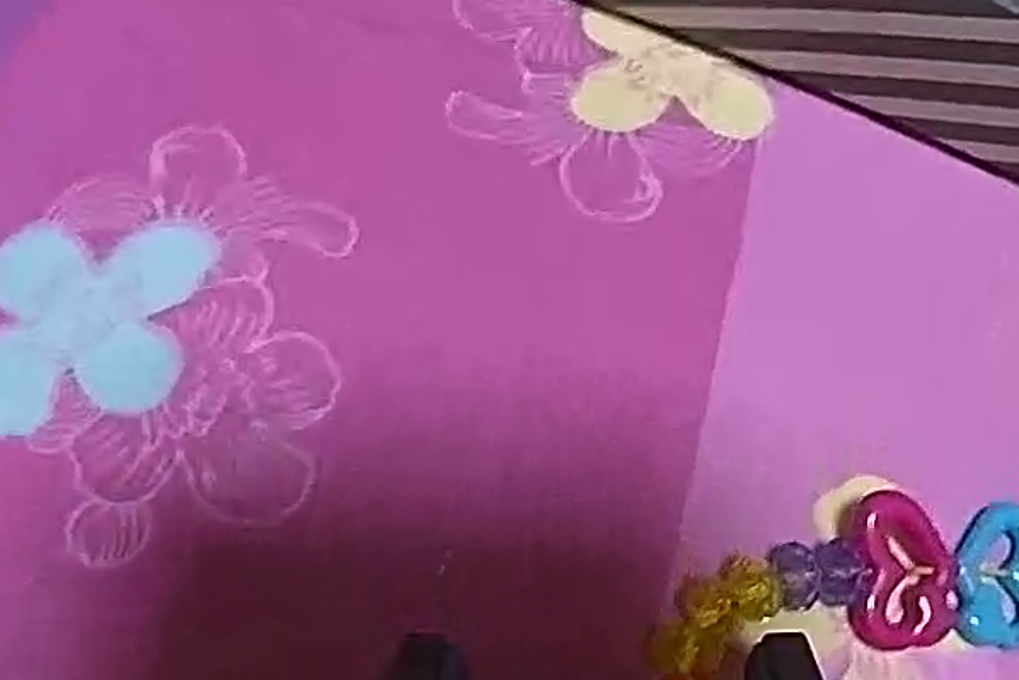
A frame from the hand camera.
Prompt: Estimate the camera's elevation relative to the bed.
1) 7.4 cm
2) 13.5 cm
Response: 2

